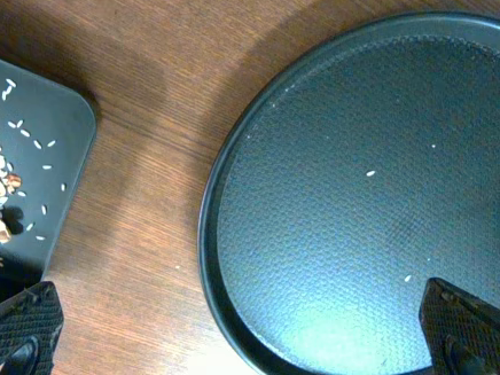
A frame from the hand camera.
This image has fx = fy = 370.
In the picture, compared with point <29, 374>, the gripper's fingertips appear higher.
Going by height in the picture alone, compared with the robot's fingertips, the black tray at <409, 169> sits higher.
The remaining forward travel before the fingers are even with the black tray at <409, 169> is 22cm.
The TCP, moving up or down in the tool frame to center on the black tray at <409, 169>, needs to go 7cm down.
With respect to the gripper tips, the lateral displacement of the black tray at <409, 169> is 14cm to the right.
